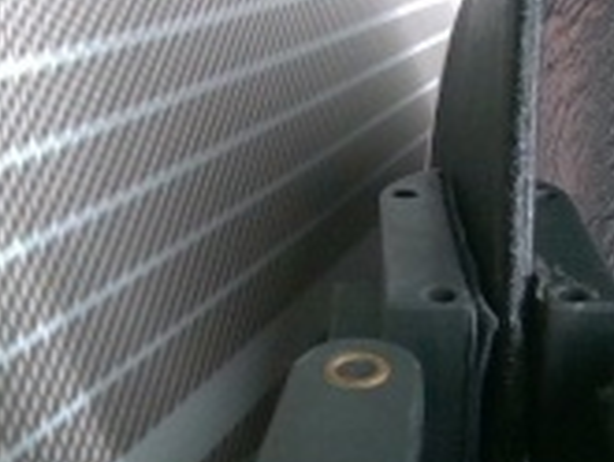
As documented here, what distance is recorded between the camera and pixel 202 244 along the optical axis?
162 millimetres

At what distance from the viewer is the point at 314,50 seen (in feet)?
0.669

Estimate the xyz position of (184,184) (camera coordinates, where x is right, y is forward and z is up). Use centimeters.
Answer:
(-2.3, 15.9, 0.9)

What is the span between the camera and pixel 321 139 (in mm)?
202

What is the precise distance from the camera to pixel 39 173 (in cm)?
13.2

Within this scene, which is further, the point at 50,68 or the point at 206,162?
the point at 206,162

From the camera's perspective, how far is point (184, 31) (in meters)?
0.163

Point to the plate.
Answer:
(578, 5)

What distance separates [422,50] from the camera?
0.259m

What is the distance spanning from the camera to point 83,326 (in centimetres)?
13.6

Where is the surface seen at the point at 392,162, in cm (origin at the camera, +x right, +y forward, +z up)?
(2.5, 23.2, 2.0)

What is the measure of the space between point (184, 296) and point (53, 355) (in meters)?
0.031

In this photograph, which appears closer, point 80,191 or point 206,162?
point 80,191

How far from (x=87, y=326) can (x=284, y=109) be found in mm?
75

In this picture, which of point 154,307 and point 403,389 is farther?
point 154,307

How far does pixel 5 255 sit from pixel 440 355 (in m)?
0.074

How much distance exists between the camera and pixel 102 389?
5.43 inches

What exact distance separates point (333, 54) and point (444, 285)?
13.8 cm
